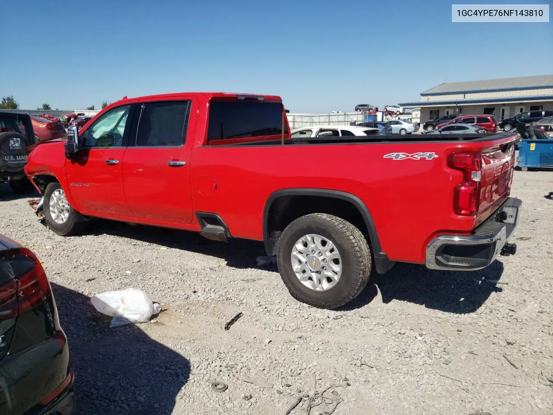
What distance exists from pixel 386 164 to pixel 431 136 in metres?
0.88

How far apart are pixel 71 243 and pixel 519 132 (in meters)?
25.0

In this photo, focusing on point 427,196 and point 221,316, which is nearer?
point 427,196

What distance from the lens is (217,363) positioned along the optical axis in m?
3.31

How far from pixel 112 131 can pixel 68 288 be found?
204 cm

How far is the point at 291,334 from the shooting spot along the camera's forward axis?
3744 mm

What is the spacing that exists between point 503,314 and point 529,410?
1367 millimetres

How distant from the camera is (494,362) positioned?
3240 millimetres

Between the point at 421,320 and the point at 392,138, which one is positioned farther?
the point at 392,138

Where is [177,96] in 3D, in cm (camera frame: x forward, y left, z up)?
(503, 112, 126)

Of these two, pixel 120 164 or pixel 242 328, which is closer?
pixel 242 328

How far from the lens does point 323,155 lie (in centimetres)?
383

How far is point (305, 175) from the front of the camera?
3922mm

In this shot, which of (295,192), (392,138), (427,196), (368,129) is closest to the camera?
(427,196)

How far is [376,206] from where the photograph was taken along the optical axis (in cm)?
362

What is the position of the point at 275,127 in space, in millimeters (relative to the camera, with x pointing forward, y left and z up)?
(5906, 14, 1058)

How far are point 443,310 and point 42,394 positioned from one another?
10.8ft

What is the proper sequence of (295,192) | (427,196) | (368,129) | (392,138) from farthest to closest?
(368,129)
(392,138)
(295,192)
(427,196)

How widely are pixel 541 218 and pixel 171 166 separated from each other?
6.09m

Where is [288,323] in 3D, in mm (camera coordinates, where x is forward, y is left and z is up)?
(3928, -109, -1024)

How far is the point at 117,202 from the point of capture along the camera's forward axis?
551cm

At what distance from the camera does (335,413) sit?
108 inches

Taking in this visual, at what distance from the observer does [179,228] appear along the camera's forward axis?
5.02 metres
